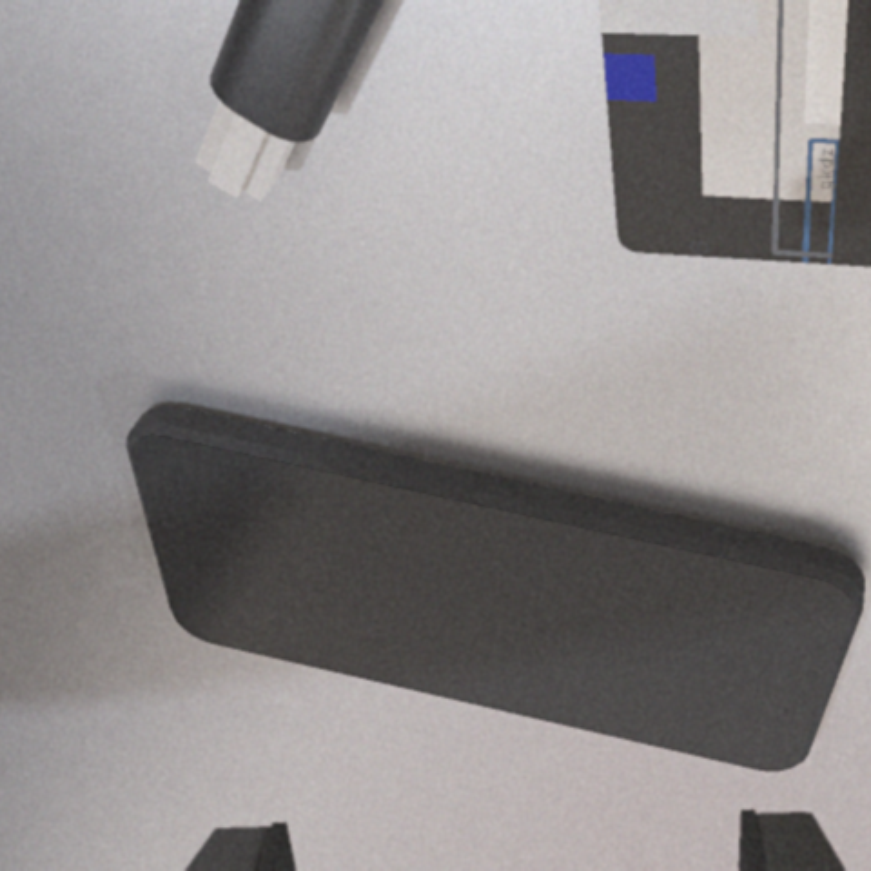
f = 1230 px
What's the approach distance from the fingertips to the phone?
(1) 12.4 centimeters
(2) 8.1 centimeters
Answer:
1
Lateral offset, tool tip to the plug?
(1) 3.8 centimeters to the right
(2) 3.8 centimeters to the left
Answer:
2
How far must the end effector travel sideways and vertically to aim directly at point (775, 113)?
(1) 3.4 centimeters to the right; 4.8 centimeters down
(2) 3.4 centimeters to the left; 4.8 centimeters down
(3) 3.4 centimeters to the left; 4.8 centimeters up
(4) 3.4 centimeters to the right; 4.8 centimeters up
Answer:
4
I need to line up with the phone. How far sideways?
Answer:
1.3 centimeters to the left
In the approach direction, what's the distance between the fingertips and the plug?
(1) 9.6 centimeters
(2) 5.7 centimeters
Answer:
1
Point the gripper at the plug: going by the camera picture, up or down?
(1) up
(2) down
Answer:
1
